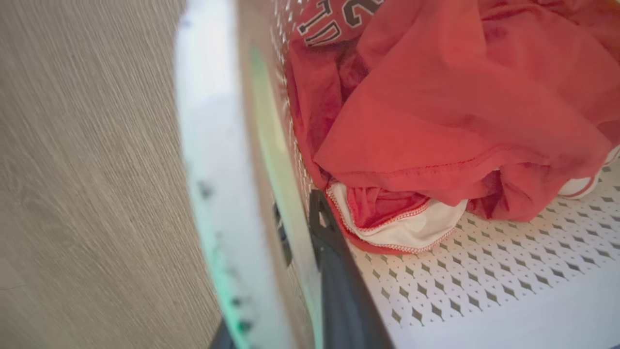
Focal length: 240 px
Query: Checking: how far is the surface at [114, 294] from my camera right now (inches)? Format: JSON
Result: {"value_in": 9.9}
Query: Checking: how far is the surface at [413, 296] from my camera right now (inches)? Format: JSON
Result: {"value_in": 5.5}
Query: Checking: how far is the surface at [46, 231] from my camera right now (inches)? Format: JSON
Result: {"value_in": 8.7}
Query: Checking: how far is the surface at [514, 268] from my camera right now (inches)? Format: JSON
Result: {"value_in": 5.8}
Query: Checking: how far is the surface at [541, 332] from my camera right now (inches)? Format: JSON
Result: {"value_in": 4.4}
